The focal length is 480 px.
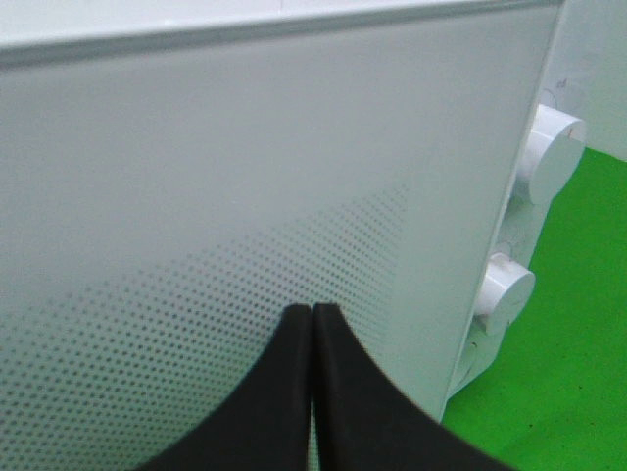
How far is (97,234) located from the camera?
0.084 meters

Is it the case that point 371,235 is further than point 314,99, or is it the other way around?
point 371,235

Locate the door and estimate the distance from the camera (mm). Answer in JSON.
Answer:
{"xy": [196, 195], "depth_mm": 93}

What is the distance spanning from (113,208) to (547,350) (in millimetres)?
359

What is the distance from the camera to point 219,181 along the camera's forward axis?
0.095 metres

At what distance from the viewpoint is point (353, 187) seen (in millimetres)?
120

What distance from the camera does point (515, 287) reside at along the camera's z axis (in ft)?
0.745

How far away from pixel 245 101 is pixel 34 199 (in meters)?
0.039

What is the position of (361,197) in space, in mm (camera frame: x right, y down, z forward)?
(13, -4, 124)

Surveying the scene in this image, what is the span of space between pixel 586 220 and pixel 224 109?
19.50 inches

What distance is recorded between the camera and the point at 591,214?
0.497 m

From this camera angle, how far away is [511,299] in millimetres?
230

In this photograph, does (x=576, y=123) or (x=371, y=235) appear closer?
(x=371, y=235)

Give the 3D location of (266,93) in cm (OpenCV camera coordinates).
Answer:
(-0.9, -2.3, 9.4)

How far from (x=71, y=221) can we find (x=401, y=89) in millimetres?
78

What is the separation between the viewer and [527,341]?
1.199 feet

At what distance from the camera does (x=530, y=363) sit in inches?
13.77
